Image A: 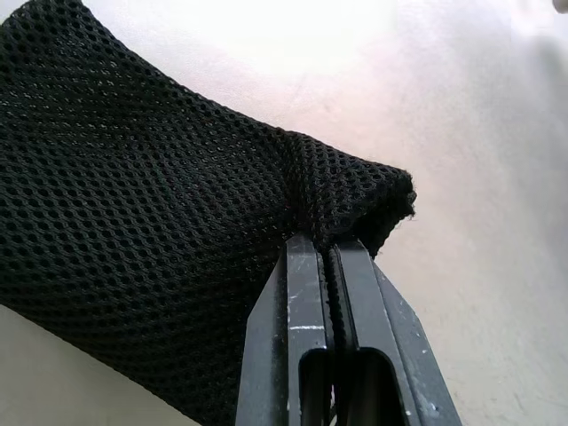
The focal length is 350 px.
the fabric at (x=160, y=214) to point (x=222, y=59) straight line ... 9.2 centimetres
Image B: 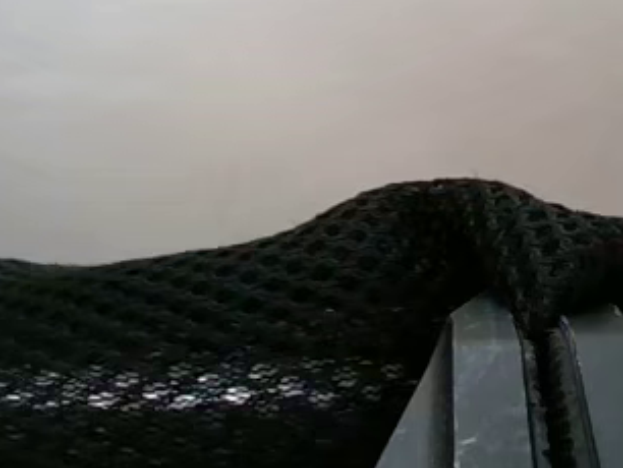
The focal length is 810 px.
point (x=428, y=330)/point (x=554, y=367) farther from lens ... point (x=428, y=330)
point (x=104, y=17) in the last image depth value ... 21.1 centimetres
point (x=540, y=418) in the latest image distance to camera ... 6.6 centimetres
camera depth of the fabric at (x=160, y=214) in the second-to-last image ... 9.8 centimetres
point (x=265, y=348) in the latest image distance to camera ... 9.5 centimetres
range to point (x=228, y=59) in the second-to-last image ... 15.9 centimetres
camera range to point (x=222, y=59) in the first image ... 15.8 centimetres
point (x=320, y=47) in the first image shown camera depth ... 18.7 centimetres
